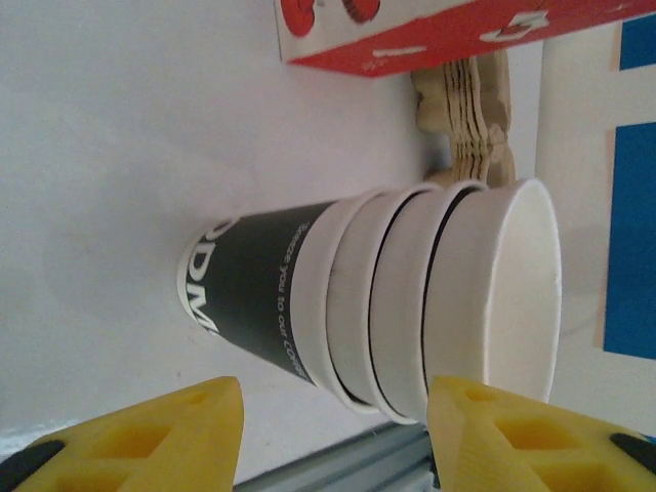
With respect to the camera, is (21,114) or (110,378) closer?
(21,114)

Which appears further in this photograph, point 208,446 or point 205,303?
point 205,303

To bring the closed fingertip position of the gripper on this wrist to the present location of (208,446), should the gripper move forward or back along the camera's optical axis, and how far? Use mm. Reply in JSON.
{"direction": "back", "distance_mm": 23}

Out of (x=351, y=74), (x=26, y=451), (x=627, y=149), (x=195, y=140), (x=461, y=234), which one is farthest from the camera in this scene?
(x=627, y=149)

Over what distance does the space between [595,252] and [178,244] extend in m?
0.783

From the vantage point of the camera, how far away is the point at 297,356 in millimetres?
139

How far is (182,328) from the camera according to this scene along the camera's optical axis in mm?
210

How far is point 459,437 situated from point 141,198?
172mm

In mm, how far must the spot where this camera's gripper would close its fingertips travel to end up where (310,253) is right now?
53

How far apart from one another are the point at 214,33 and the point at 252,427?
0.231 meters

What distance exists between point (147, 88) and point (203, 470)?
0.178m

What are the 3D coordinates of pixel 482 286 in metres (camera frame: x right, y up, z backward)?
(0.038, -0.010, -0.100)

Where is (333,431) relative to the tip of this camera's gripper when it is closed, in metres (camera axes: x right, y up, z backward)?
(0.002, -0.110, -0.221)

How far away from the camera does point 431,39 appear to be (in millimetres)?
235

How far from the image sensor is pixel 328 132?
29.5 centimetres

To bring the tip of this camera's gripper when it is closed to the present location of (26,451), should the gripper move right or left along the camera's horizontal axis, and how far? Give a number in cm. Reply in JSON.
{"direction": "left", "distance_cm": 4.8}

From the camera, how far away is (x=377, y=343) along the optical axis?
0.388 ft

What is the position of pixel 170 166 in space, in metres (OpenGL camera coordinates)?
(-0.079, 0.039, -0.201)

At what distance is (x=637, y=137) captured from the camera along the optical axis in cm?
72.9

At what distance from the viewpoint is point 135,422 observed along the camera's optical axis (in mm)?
71

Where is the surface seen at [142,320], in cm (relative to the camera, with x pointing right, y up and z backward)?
(-8.9, -3.6, -19.3)

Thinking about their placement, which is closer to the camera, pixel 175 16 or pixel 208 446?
pixel 208 446

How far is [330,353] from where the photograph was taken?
12.9 cm

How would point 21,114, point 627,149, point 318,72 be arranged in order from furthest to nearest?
point 627,149 → point 318,72 → point 21,114

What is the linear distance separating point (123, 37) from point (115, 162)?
5.7cm

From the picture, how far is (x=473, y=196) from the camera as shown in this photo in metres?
0.122

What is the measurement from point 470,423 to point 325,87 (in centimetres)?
26.6
